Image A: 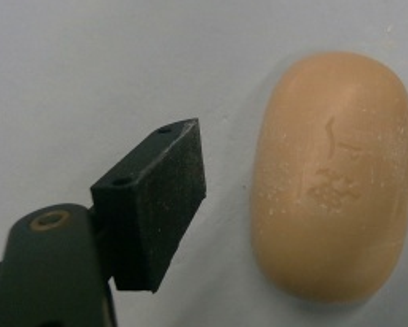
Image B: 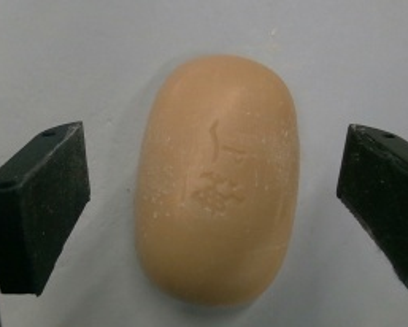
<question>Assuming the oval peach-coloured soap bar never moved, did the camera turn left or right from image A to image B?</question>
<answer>right</answer>
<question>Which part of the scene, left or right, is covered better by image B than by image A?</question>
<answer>right</answer>
